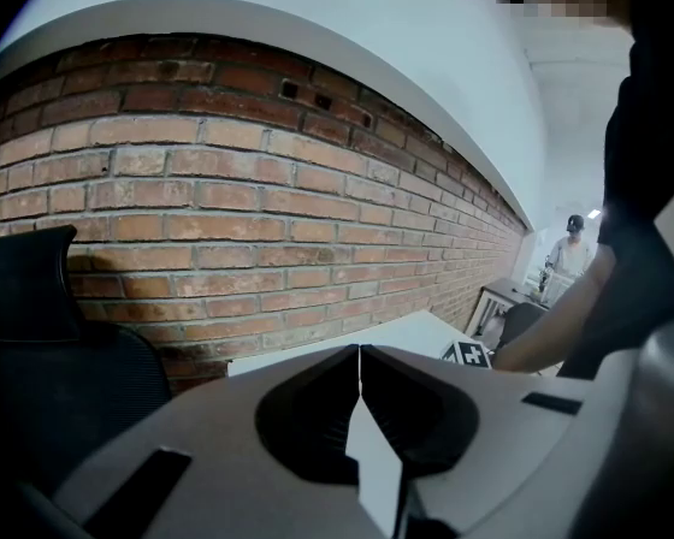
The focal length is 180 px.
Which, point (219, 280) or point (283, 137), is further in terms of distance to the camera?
point (219, 280)

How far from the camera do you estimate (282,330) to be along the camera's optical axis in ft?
1.551

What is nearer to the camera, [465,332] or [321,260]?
[321,260]

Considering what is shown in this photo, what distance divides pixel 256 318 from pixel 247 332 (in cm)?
4.8

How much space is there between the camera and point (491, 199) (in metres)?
0.840

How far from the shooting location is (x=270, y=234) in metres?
0.371

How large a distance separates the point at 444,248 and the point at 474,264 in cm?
49.5

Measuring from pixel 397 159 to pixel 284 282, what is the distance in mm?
454

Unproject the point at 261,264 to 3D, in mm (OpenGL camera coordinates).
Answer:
(-165, 11, -386)

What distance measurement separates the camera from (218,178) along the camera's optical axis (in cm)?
28.5

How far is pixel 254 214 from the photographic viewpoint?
13.49 inches

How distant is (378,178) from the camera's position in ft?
1.452

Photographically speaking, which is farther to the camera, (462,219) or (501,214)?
(501,214)

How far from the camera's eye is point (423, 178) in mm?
518

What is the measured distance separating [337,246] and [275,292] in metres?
0.193

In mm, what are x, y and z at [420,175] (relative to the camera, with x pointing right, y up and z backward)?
(269, 306, -507)

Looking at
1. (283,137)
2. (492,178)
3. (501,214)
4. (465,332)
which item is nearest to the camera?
(283,137)

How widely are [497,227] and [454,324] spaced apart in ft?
2.648

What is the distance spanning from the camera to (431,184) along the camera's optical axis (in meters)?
0.546

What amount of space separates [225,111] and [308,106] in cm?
16.6

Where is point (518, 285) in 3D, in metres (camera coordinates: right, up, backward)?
(1.875, -0.203, -1.382)

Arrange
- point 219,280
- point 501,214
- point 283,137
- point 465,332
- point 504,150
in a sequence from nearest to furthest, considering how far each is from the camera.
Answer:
point 283,137 < point 219,280 < point 504,150 < point 501,214 < point 465,332

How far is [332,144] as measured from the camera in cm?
35.6
